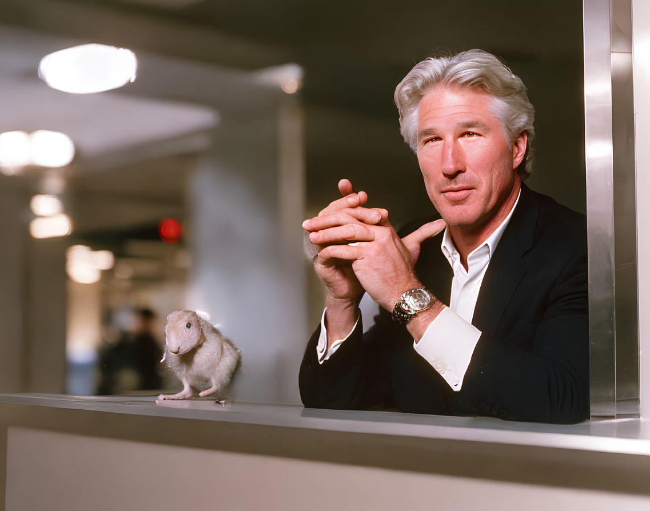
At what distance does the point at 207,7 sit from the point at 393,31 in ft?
1.86

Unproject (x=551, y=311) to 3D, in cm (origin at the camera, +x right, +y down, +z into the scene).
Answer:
(40, 10, 115)

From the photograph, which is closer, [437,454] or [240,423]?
[437,454]

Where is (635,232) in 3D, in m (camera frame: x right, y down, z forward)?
(0.55, -0.04, 1.13)

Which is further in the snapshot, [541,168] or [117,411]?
[117,411]

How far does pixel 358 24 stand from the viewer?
1.37m

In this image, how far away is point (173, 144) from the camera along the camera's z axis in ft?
5.71

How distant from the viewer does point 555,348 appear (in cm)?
112

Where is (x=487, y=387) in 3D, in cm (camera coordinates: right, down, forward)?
(28, 23, 112)

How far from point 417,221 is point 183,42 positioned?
853mm

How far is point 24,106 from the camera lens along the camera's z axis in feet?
6.86

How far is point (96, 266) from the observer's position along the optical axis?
6.13ft

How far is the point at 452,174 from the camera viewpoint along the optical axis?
1.21m

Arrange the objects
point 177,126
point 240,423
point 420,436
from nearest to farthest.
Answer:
point 420,436 < point 240,423 < point 177,126

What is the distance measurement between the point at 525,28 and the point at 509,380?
634mm

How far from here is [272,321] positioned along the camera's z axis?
4.86 feet

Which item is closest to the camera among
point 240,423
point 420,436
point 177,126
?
point 420,436

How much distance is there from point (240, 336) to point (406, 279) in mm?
489

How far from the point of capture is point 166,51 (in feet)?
5.69

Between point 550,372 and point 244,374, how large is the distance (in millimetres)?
706

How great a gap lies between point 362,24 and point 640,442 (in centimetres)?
95

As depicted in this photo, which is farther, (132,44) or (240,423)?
(132,44)

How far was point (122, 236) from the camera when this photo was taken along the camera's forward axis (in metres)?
1.83
